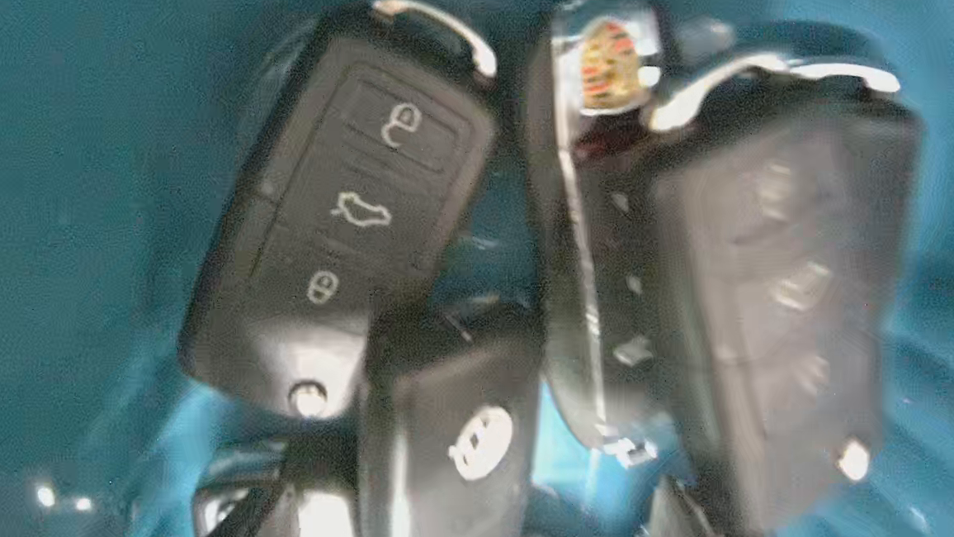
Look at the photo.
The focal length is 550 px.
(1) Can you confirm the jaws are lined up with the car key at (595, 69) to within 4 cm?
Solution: no
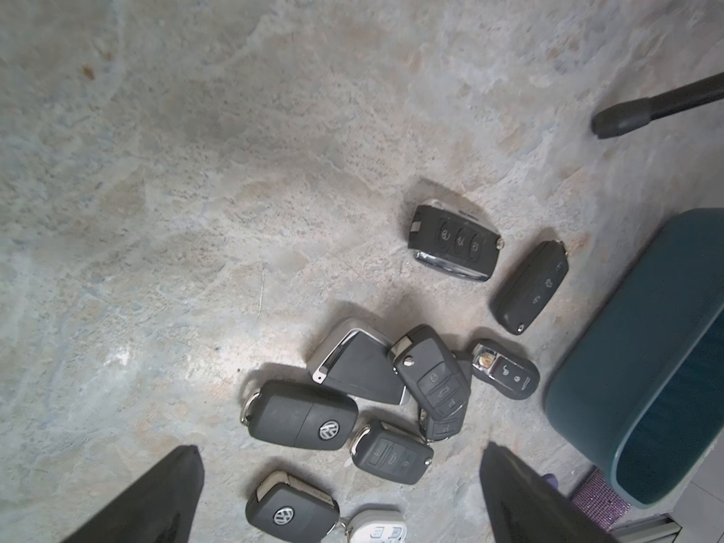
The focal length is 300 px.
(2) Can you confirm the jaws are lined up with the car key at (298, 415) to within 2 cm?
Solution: no
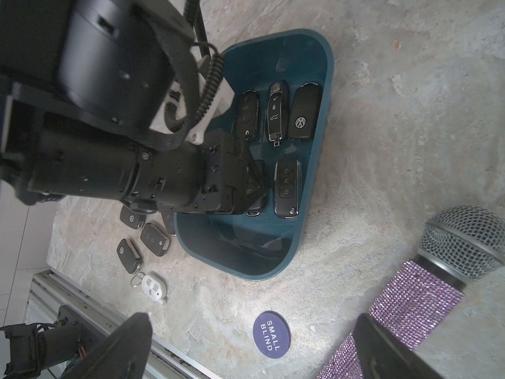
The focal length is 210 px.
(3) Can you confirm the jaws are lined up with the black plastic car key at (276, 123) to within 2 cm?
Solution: no
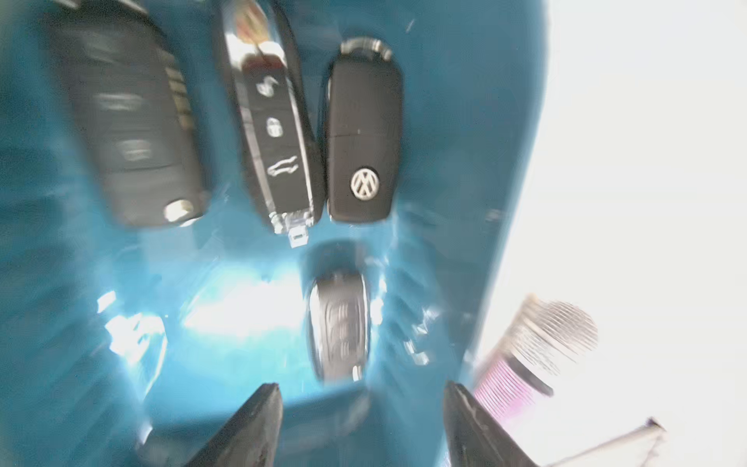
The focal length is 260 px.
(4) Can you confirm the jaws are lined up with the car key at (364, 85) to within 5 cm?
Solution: no
